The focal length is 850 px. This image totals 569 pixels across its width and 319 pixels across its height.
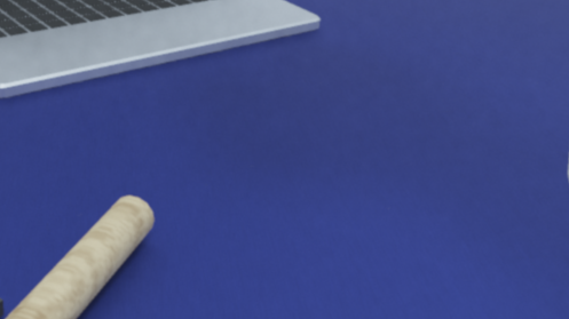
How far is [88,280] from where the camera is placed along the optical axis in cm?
41.7

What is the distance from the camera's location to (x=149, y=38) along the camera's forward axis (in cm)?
72.6

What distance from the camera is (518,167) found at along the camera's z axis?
603 millimetres

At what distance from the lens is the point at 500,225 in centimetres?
53.5

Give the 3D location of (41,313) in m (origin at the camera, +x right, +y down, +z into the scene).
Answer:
(-0.111, 0.070, 0.386)

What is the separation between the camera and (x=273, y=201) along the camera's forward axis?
1.753ft

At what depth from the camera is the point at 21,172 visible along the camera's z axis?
0.54 m

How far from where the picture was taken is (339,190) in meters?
0.55

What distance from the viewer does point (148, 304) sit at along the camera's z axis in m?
0.44

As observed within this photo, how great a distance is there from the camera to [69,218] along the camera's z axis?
497mm
